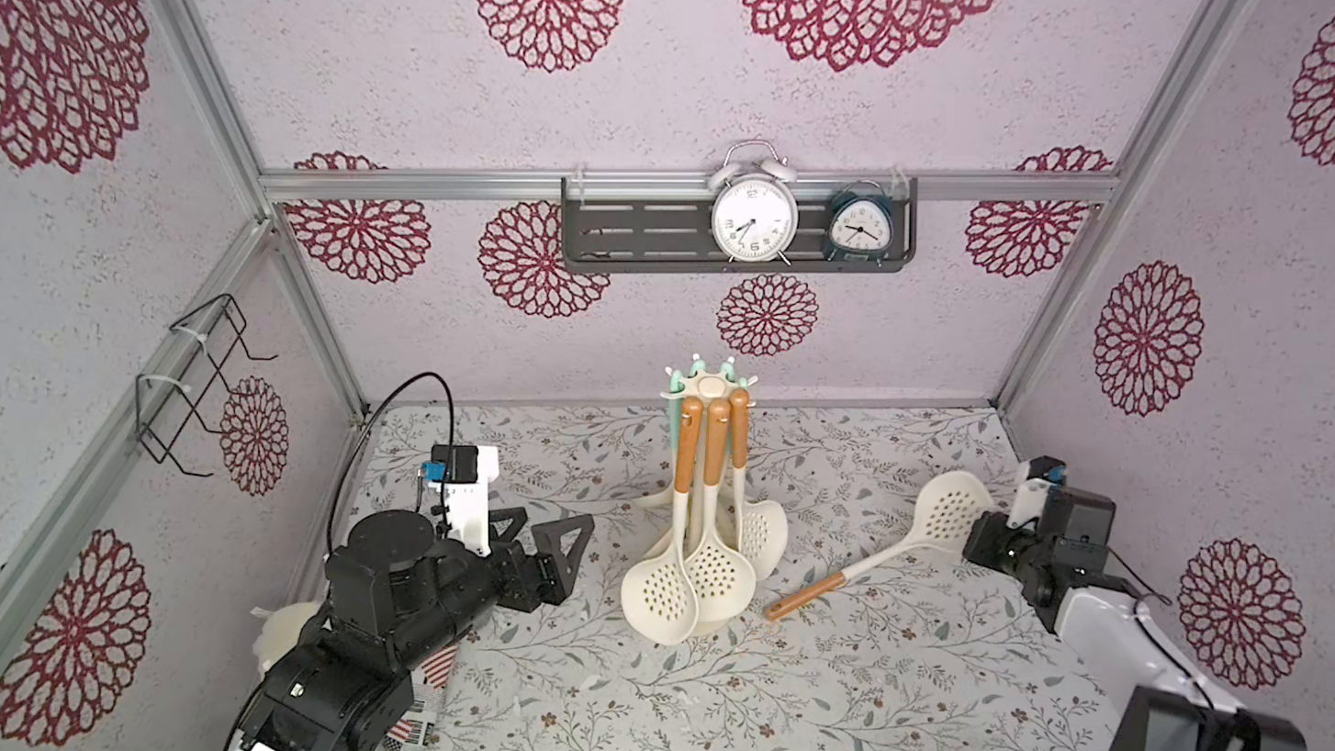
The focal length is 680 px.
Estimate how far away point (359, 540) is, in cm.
46.2
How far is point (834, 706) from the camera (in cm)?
89.5
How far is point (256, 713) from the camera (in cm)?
44.4
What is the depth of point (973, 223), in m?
1.02
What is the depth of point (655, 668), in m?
0.93
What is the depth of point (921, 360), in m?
1.23
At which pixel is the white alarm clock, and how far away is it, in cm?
(756, 212), 88.9 cm
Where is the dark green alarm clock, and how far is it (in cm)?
(862, 227), 91.3 cm
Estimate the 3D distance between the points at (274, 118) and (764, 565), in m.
0.87
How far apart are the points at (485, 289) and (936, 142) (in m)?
0.69
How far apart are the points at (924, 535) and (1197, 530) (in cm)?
31.9
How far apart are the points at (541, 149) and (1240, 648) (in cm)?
105.7
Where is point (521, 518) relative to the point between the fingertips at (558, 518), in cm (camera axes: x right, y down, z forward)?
-3.9, 0.1, 2.0
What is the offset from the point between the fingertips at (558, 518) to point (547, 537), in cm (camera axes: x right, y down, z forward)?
0.4, 0.9, -9.8
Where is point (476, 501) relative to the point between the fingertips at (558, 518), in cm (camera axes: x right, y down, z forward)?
-5.5, -2.0, -9.3
